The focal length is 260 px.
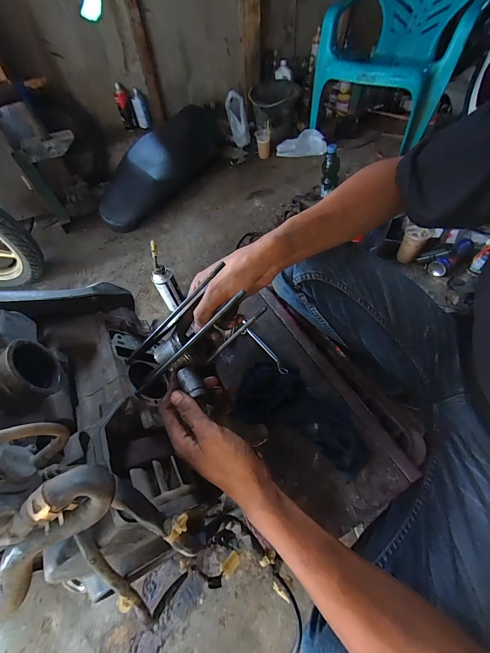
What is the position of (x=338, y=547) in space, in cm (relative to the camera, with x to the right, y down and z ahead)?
(8.3, 19.6, 22.9)

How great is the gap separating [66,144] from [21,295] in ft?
3.589

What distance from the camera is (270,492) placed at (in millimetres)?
246

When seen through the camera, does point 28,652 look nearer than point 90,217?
Yes

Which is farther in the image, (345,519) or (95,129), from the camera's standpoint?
(95,129)

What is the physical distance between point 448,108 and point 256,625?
93.40 inches

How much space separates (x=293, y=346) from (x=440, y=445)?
0.849 feet

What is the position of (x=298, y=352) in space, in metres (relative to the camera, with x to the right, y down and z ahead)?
(0.093, 0.045, 0.450)

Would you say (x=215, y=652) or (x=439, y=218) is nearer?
(x=439, y=218)

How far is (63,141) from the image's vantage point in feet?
3.322

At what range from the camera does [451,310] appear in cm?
77.7

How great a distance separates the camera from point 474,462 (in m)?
0.358

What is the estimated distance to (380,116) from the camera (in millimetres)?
1389

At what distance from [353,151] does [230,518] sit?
1590mm

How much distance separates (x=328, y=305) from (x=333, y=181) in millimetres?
823

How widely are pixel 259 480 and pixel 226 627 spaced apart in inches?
18.87

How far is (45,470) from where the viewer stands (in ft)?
0.613

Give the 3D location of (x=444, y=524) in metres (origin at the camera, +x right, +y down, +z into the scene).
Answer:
(0.234, 0.231, 0.301)

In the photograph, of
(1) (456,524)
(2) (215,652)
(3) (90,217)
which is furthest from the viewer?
(3) (90,217)

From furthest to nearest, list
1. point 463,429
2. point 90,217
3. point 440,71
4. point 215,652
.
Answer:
point 90,217, point 440,71, point 215,652, point 463,429

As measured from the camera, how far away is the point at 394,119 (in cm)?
136.7

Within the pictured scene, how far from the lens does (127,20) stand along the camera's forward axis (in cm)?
114.8

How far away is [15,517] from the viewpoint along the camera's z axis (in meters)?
0.152
